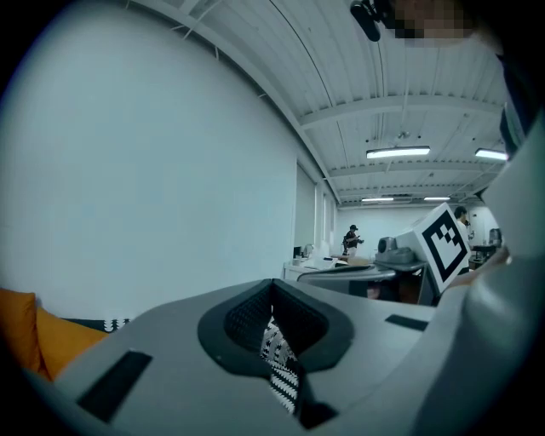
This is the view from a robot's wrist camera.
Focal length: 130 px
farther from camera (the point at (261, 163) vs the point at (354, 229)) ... point at (354, 229)
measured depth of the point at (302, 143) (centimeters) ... 223
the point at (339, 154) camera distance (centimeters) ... 249
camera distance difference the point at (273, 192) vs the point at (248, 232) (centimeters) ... 32
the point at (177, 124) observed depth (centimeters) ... 58
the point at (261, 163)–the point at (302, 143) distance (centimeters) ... 153
